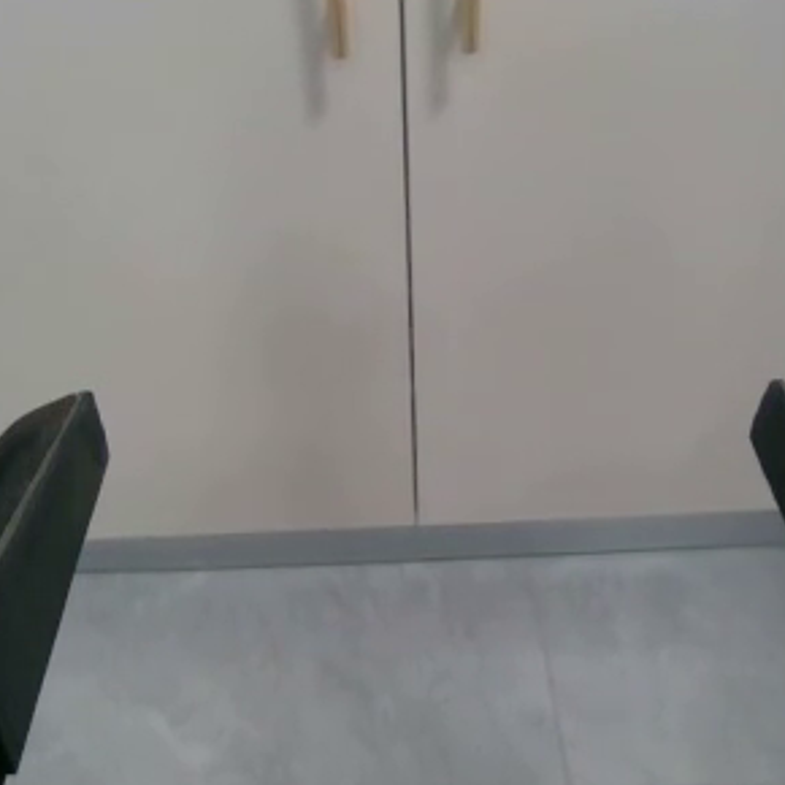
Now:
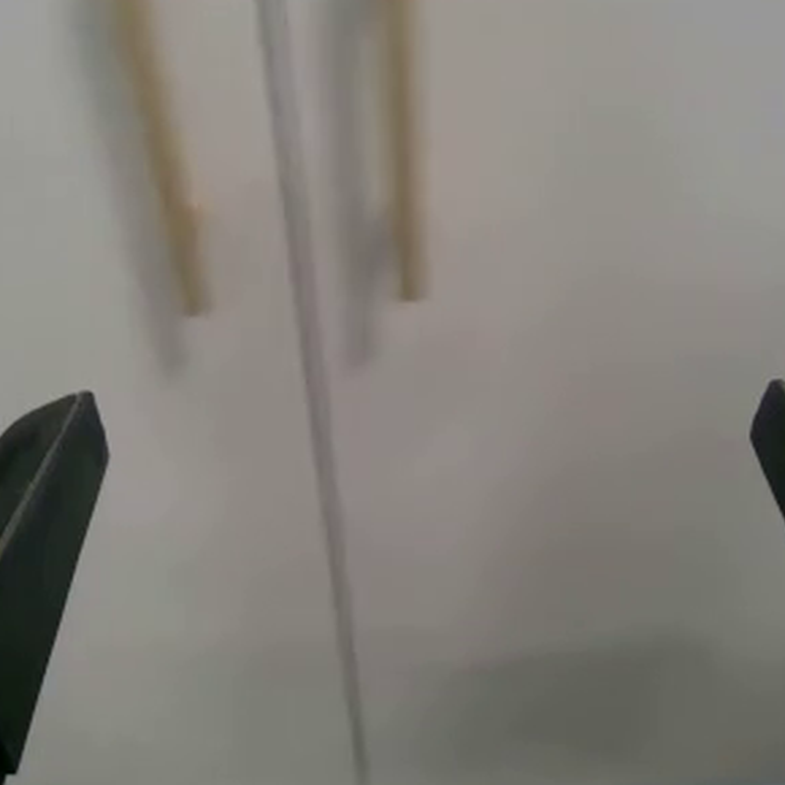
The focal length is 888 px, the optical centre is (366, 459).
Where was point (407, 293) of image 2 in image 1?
[470, 47]
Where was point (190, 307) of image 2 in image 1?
[335, 52]
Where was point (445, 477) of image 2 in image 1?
[486, 203]
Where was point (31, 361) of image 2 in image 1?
[235, 98]
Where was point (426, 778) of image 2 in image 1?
[462, 494]
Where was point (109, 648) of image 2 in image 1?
[249, 345]
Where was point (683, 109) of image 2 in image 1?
out of view
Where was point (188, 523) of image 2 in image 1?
[316, 234]
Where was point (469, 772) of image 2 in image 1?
[494, 490]
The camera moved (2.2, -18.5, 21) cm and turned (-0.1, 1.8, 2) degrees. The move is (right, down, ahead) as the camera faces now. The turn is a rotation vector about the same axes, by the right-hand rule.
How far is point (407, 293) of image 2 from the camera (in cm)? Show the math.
In image 1: (470, 47)
Lens distortion: small
Corrected for the turn = (470, 47) rotated by (0.1, -1.8, -2) degrees = (427, 43)
Shift in y = 43 - 293 = -250 px
Pixels from centre = 43 - 459 = -416 px
Depth = (focal length * move down - pixels from centre * move ahead) / shift = (888 * (-18.5) - (-416) * 21) / (-250) = (-16428 - (-8736)) / (-250) = -7692 / (-250) = 30.8 cm
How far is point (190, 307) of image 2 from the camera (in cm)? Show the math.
In image 1: (335, 52)
Lens distortion: small
Corrected for the turn = (335, 52) rotated by (0.1, -1.8, -2) degrees = (293, 51)
Shift in y = 51 - 307 = -256 px
Pixels from centre = 51 - 459 = -408 px
Depth = (focal length * move down - pixels from centre * move ahead) / shift = (888 * (-18.5) - (-408) * 21) / (-256) = (-16428 - (-8568)) / (-256) = -7860 / (-256) = 30.7 cm
